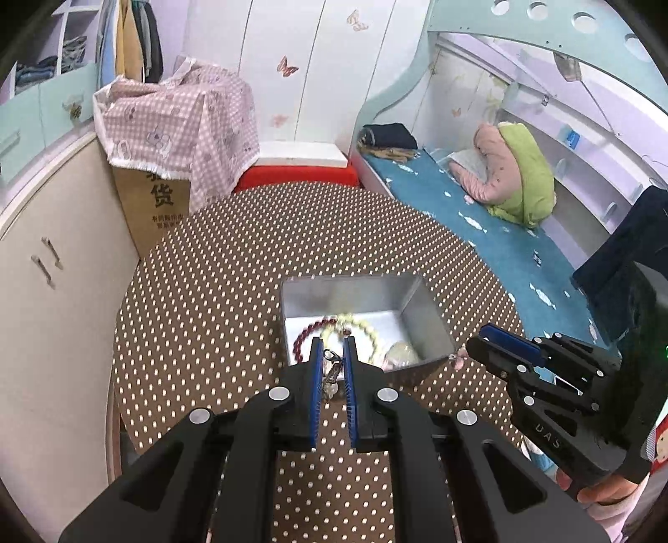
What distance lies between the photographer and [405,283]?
262 mm

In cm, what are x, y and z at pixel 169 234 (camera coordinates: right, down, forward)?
(-24.7, -6.7, 32.3)

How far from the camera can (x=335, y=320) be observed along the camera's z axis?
267mm

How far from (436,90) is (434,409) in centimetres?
189.2

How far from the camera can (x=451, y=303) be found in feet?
1.09

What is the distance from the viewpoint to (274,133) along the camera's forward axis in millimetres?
1404

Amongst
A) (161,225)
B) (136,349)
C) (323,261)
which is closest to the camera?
(136,349)

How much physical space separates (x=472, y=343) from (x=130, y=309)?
0.35 m

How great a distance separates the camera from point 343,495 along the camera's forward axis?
0.16 metres

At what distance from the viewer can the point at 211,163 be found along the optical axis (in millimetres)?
740

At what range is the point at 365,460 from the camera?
0.620ft

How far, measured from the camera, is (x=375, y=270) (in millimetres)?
350

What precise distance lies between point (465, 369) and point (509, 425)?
100mm

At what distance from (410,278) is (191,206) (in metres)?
0.84

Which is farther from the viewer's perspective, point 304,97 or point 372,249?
point 304,97

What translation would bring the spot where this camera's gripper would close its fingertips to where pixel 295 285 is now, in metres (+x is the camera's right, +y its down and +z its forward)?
(-0.035, -0.030, 0.098)

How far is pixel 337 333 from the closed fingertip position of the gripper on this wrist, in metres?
0.13

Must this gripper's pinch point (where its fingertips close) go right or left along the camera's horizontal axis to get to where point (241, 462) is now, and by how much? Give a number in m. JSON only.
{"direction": "left", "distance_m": 0.022}

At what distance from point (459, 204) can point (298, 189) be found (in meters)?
1.09

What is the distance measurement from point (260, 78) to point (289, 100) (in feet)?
0.78

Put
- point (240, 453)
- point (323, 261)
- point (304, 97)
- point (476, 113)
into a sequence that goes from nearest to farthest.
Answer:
point (240, 453) < point (323, 261) < point (304, 97) < point (476, 113)

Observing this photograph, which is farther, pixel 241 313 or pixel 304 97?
pixel 304 97

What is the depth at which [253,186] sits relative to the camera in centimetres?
126.0

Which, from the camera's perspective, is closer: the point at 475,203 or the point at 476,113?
the point at 475,203

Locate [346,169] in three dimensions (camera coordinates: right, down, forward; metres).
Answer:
(0.063, -0.627, 1.374)

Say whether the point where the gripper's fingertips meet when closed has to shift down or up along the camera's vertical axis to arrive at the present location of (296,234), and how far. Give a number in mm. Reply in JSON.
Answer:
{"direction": "up", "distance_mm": 102}

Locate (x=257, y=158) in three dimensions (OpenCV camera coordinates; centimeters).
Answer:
(-41.9, -65.3, 123.8)
